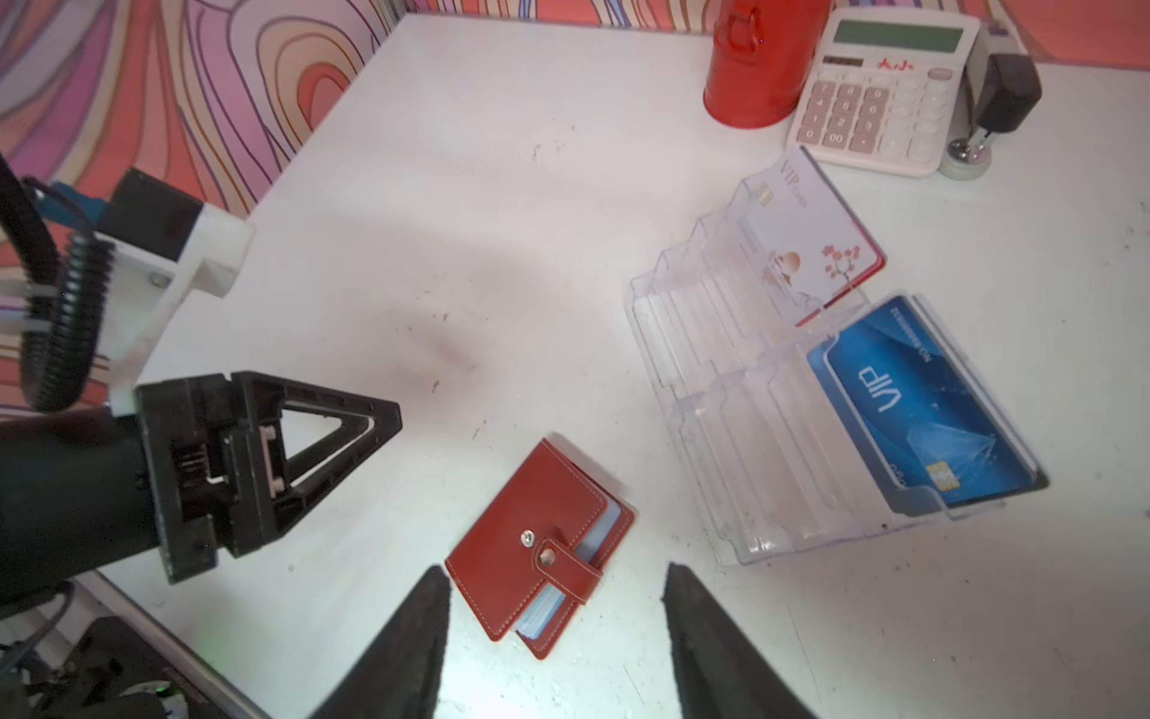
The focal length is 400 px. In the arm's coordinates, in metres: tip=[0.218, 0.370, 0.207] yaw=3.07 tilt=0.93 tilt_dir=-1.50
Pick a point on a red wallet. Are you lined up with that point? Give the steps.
Red wallet: at (529, 529)
Spot straight below the gripper: (603, 573)
Error right in the picture ≈ -0.048 m
Error up in the picture ≈ 0.026 m
Picture right, in the arm's axes = (cos(yaw), sin(yaw)) = (cos(3.07), sin(3.07)) = (-0.997, 0.072)
Picture up, in the arm's axes = (-sin(yaw), cos(yaw)) = (-0.072, -0.997)
Move = error right × picture right + error up × picture up = -0.048 × (-0.997, 0.072) + 0.026 × (-0.072, -0.997) = (0.046, -0.029) m
Goal = tip + move = (0.218, 0.370) + (0.046, -0.029) = (0.264, 0.341) m
Length of the move = √(0.046² + (-0.029)²) = 0.054 m
Lined up (within 0.02 m)? 0.054 ≥ 0.02, so no
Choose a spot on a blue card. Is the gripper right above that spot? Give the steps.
Blue card: at (921, 405)
Spot straight below the gripper: (603, 573)
Error right in the picture ≈ 0.157 m
Error up in the picture ≈ 0.065 m
Picture right, in the arm's axes = (cos(yaw), sin(yaw)) = (cos(3.07), sin(3.07)) = (-0.997, 0.072)
Picture up, in the arm's axes = (-sin(yaw), cos(yaw)) = (-0.072, -0.997)
Move = error right × picture right + error up × picture up = 0.157 × (-0.997, 0.072) + 0.065 × (-0.072, -0.997) = (-0.161, -0.054) m
Goal = tip + move = (0.218, 0.370) + (-0.161, -0.054) = (0.057, 0.316) m
Length of the move = √((-0.161)² + (-0.054)²) = 0.170 m
Lined up (within 0.02 m)? 0.170 ≥ 0.02, so no
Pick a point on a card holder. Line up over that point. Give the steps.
Card holder: at (734, 405)
Spot straight below the gripper: (603, 573)
Error right in the picture ≈ 0.102 m
Error up in the picture ≈ 0.104 m
Picture right, in the arm's axes = (cos(yaw), sin(yaw)) = (cos(3.07), sin(3.07)) = (-0.997, 0.072)
Picture up, in the arm's axes = (-sin(yaw), cos(yaw)) = (-0.072, -0.997)
Move = error right × picture right + error up × picture up = 0.102 × (-0.997, 0.072) + 0.104 × (-0.072, -0.997) = (-0.109, -0.096) m
Goal = tip + move = (0.218, 0.370) + (-0.109, -0.096) = (0.109, 0.274) m
Length of the move = √((-0.109)² + (-0.096)²) = 0.145 m
Lined up before the move (within 0.02 m)? 0.145 ≥ 0.02, so no
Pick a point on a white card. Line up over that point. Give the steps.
White card: at (803, 237)
Spot straight below the gripper: (603, 573)
Error right in the picture ≈ 0.133 m
Error up in the picture ≈ 0.165 m
Picture right, in the arm's axes = (cos(yaw), sin(yaw)) = (cos(3.07), sin(3.07)) = (-0.997, 0.072)
Picture up, in the arm's axes = (-sin(yaw), cos(yaw)) = (-0.072, -0.997)
Move = error right × picture right + error up × picture up = 0.133 × (-0.997, 0.072) + 0.165 × (-0.072, -0.997) = (-0.144, -0.155) m
Goal = tip + move = (0.218, 0.370) + (-0.144, -0.155) = (0.074, 0.215) m
Length of the move = √((-0.144)² + (-0.155)²) = 0.212 m
Lined up before the move (within 0.02 m)? 0.212 ≥ 0.02, so no
